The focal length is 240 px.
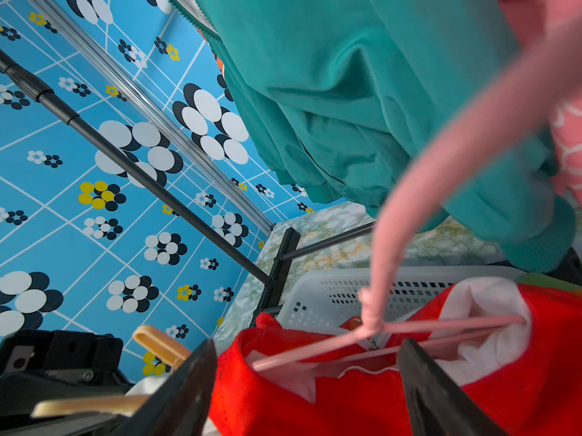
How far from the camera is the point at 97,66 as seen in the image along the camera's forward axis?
757 millimetres

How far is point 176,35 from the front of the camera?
2.011 ft

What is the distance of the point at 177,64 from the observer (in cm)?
67.1

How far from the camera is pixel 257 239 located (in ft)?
3.46

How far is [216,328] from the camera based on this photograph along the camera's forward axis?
842 mm

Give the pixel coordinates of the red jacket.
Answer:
[354, 395]

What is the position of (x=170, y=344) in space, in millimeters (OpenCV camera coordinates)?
(-64, 63, 134)

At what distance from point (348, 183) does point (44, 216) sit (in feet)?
2.54

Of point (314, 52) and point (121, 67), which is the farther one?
point (121, 67)

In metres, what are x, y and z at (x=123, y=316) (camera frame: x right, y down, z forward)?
(-0.457, 0.251, 0.693)

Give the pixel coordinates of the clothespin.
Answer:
(159, 345)

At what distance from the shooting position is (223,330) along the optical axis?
707 mm

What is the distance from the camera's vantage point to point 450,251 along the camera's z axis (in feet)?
1.31

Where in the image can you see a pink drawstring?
[373,325]

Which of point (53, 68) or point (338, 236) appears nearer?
point (338, 236)

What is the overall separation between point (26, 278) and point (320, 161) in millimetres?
753

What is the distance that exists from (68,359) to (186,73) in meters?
0.70

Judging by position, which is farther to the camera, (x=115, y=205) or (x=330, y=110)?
(x=115, y=205)

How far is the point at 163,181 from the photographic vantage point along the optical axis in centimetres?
84.2

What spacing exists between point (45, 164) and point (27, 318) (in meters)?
0.35
